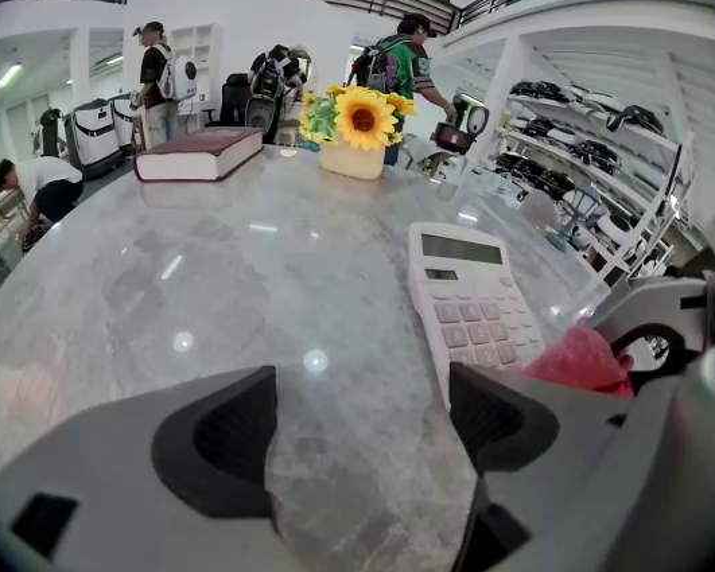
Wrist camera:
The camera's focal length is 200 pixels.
Depth of the surface at 392,207 from the viewer, in cm? Return JSON. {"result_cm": 28.2}
At which pixel can you see a dark red book, and how far away, in cm? Return JSON. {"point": [197, 152], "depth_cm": 20.1}
